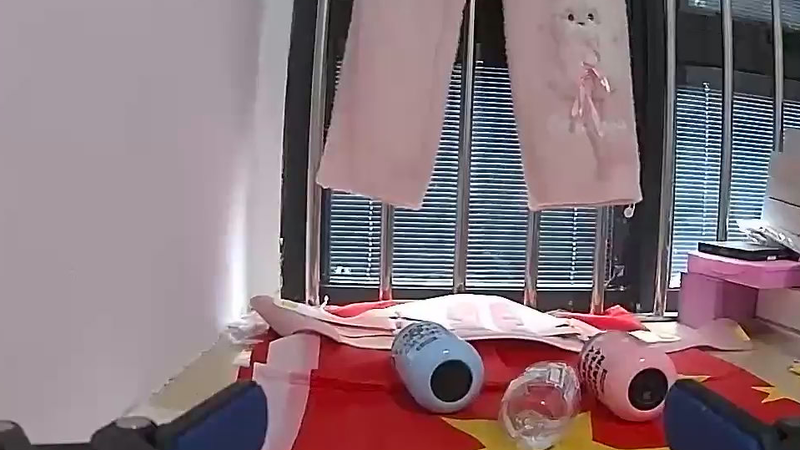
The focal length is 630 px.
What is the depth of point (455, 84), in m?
1.091
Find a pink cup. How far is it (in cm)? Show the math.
Position in the image: (631, 376)
Opposite edges: (607, 407), (642, 342)
Apparent size = sqrt((642 - 607)^2 + (407 - 342)^2) = 74 px
Actual size ≈ 7.4 cm
Depth = focal length * actual size / apparent size = 630 * 7.4 / 74 = 63.0 cm
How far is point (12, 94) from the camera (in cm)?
32.9
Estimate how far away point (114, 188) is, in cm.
52.2
